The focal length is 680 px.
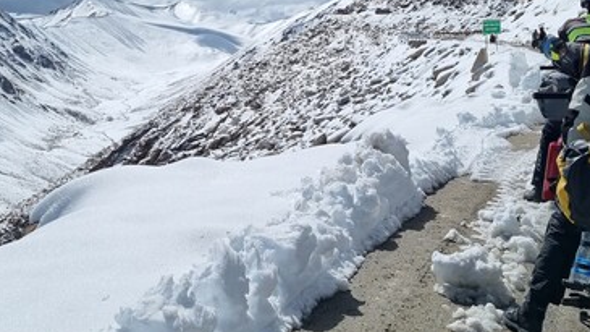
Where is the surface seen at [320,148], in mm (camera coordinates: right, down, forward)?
(484, -336, 12551)

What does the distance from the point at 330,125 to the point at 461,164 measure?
15876 millimetres

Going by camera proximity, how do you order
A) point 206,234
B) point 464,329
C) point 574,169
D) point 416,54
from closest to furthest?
1. point 574,169
2. point 464,329
3. point 206,234
4. point 416,54

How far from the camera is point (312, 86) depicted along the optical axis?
3632 centimetres

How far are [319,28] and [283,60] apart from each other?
284 inches

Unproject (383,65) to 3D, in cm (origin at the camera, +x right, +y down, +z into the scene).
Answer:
(444, -501, 3362)

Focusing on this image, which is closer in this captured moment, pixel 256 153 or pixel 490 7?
pixel 256 153

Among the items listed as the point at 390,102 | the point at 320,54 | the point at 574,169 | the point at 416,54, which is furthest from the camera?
the point at 320,54

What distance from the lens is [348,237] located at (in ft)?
21.5

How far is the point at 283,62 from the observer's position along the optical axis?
4846 cm

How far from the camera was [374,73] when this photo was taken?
107 ft

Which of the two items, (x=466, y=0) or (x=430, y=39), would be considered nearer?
(x=430, y=39)

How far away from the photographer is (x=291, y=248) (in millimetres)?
5509

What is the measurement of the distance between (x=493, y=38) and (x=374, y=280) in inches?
860

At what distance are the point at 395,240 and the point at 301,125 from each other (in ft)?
69.7

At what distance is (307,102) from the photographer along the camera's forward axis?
107ft

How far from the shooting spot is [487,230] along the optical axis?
23.4 ft

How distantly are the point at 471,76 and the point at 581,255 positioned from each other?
1707 cm

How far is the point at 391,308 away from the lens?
5.31 meters

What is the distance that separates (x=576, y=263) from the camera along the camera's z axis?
14.2 feet

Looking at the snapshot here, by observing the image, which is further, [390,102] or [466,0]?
[466,0]

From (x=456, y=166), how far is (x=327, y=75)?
28.3m

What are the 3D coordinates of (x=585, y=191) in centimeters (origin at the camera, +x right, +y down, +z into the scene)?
(140, 12, 327)
